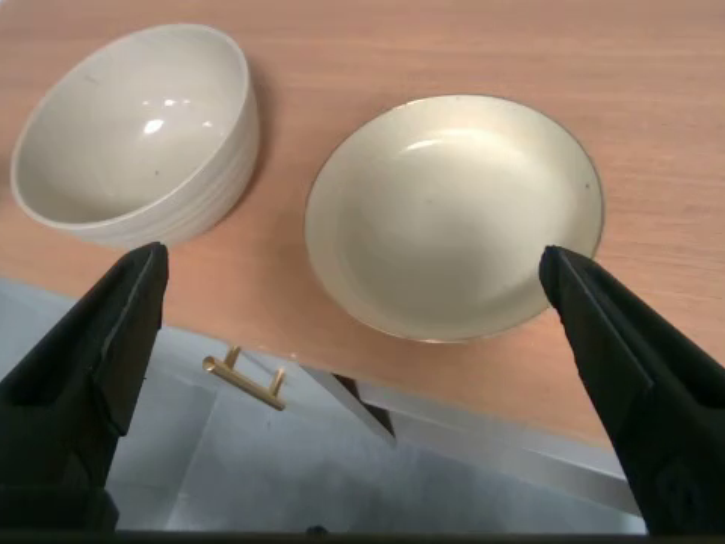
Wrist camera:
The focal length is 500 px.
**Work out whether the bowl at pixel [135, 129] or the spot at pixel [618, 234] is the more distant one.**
The bowl at pixel [135, 129] is deeper.

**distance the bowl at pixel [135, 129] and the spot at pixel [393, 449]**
It's about 79.1 cm.

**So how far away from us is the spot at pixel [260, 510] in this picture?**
Depth: 101.3 cm.

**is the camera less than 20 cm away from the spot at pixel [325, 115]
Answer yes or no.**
No

